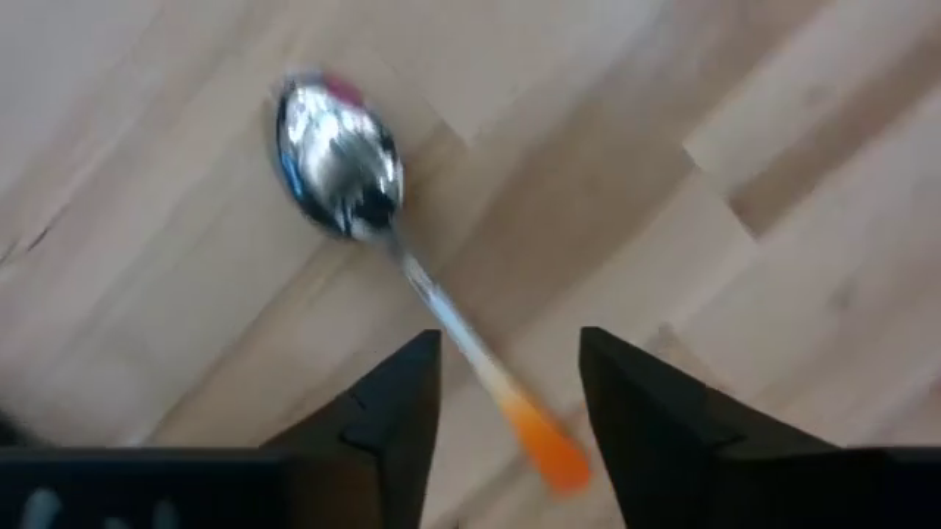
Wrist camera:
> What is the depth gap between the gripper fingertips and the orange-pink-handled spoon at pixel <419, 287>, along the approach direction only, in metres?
0.042
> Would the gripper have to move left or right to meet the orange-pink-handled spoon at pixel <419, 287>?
left
